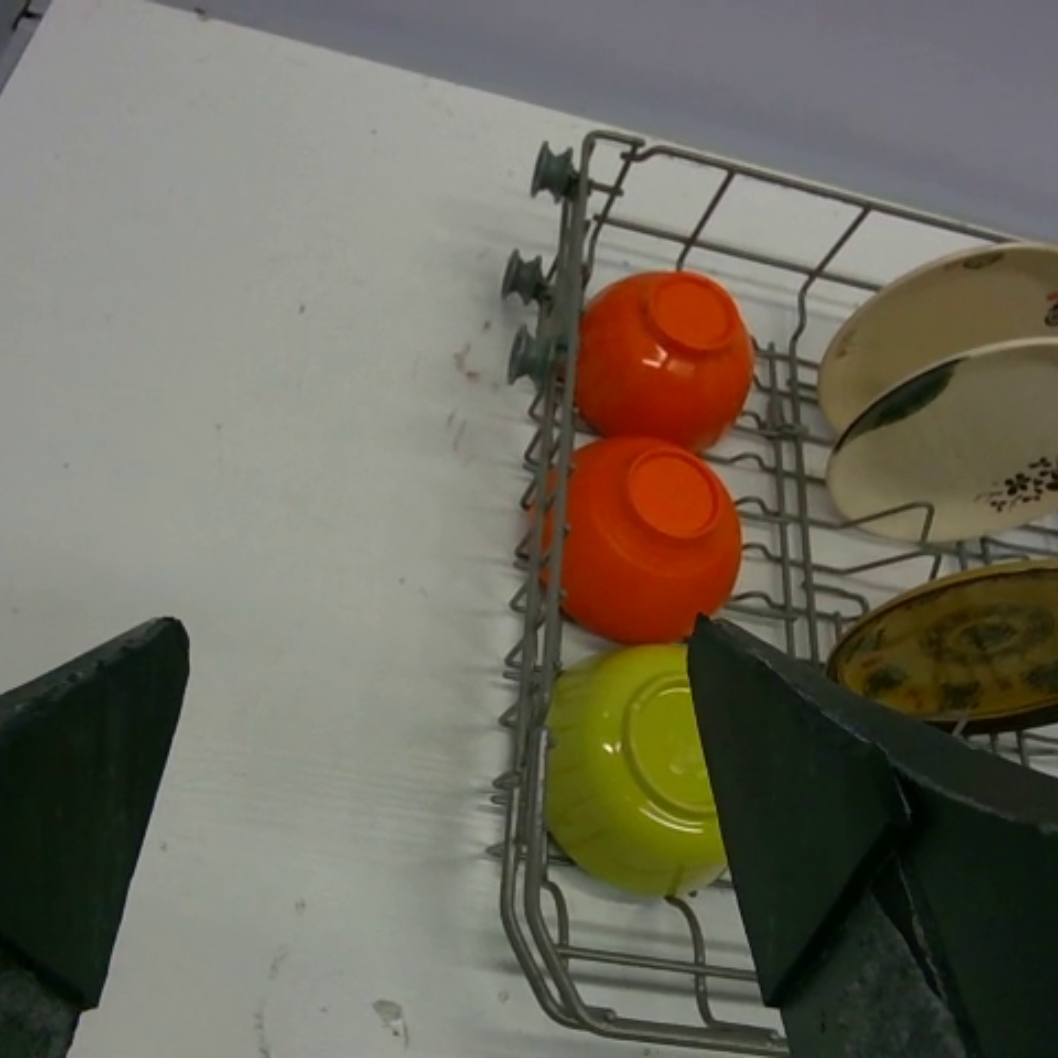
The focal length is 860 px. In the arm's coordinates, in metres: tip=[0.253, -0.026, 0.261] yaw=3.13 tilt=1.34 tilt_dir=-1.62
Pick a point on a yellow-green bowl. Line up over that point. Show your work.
Yellow-green bowl: pixel (631, 814)
Where the gripper would land: (337, 866)
Offset right in the picture ≈ 0.113 m
Offset up in the picture ≈ 0.016 m
Picture right, in the arm's axes = (cos(yaw), sin(yaw)) = (cos(3.13), sin(3.13)) = (-1.000, 0.012)
Picture up, in the arm's axes = (-sin(yaw), cos(yaw)) = (-0.012, -1.000)
Move = offset right × picture right + offset up × picture up = 0.113 × (-1.000, 0.012) + 0.016 × (-0.012, -1.000) = (-0.113, -0.015) m
Target = tip + move = (0.253, -0.026) + (-0.113, -0.015) = (0.140, -0.041) m
Distance to move = √((-0.113)² + (-0.015)²) = 0.114 m
Lined up to begin with (within 0.02 m)? 0.114 ≥ 0.02, so no
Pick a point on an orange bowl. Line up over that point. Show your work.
Orange bowl: pixel (655, 530)
Where the gripper would land: (337, 866)
Offset right in the picture ≈ 0.129 m
Offset up in the picture ≈ 0.140 m
Picture right, in the arm's axes = (cos(yaw), sin(yaw)) = (cos(3.13), sin(3.13)) = (-1.000, 0.012)
Picture up, in the arm's axes = (-sin(yaw), cos(yaw)) = (-0.012, -1.000)
Move = offset right × picture right + offset up × picture up = 0.129 × (-1.000, 0.012) + 0.140 × (-0.012, -1.000) = (-0.131, -0.138) m
Target = tip + move = (0.253, -0.026) + (-0.131, -0.138) = (0.122, -0.164) m
Distance to move = √((-0.131)² + (-0.138)²) = 0.190 m
Lined up to begin with (within 0.02 m)? 0.190 ≥ 0.02, so no
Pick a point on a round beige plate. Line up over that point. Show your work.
Round beige plate: pixel (1003, 430)
Where the gripper would land: (337, 866)
Offset right in the picture ≈ 0.328 m
Offset up in the picture ≈ 0.214 m
Picture right, in the arm's axes = (cos(yaw), sin(yaw)) = (cos(3.13), sin(3.13)) = (-1.000, 0.012)
Picture up, in the arm's axes = (-sin(yaw), cos(yaw)) = (-0.012, -1.000)
Move = offset right × picture right + offset up × picture up = 0.328 × (-1.000, 0.012) + 0.214 × (-0.012, -1.000) = (-0.331, -0.210) m
Target = tip + move = (0.253, -0.026) + (-0.331, -0.210) = (-0.078, -0.236) m
Distance to move = √((-0.331)² + (-0.210)²) = 0.392 m
Lined up to begin with (within 0.02 m)? 0.392 ≥ 0.02, so no
